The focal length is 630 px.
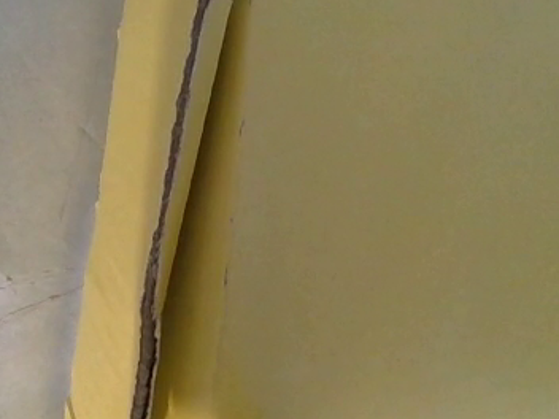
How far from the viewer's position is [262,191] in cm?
8.3

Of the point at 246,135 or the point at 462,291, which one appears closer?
the point at 246,135

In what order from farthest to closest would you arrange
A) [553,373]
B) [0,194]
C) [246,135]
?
[553,373] → [0,194] → [246,135]

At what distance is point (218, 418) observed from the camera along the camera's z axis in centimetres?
8.3

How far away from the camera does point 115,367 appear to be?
9.4cm

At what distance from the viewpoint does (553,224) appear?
0.121 m

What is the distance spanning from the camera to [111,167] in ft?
0.322

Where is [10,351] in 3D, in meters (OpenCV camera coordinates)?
(-0.052, 0.027, 0.113)

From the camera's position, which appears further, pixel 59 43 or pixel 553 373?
pixel 553 373

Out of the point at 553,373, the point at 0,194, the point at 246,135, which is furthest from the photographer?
the point at 553,373

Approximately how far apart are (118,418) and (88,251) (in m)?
0.035

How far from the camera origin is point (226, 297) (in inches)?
3.24

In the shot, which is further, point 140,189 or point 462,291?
point 462,291

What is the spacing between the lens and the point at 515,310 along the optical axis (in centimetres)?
12.1

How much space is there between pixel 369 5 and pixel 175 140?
0.033 meters

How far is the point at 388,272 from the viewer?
0.328 feet

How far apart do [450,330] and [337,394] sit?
0.084ft

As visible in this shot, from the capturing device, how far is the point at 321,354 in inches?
3.73

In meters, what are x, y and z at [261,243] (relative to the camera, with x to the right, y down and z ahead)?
(-0.003, 0.005, 0.084)

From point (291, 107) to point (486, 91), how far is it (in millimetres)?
39

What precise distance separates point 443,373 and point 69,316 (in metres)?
0.071

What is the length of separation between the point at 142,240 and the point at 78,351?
44mm

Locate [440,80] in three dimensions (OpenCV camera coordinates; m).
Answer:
(0.024, -0.019, 0.100)
